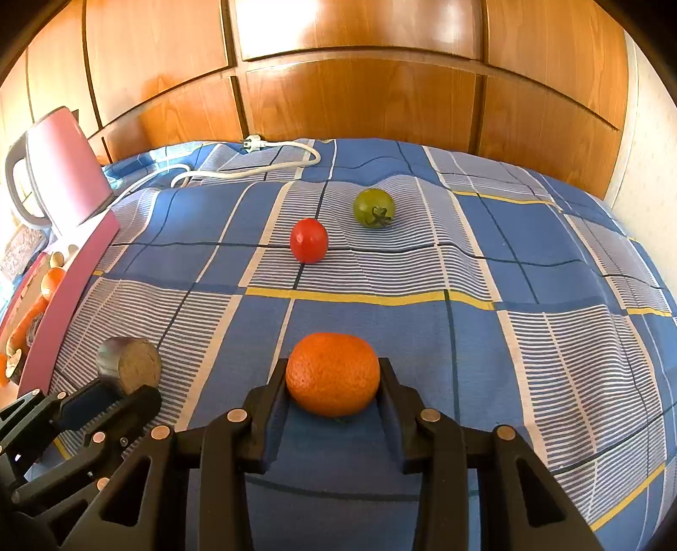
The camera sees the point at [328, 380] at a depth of 8.7 cm.
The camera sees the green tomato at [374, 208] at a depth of 18.8 cm.
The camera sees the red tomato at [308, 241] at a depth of 16.5 cm.
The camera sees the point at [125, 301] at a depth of 15.7 cm.
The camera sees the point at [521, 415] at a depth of 9.0 cm.
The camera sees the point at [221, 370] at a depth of 11.9 cm.
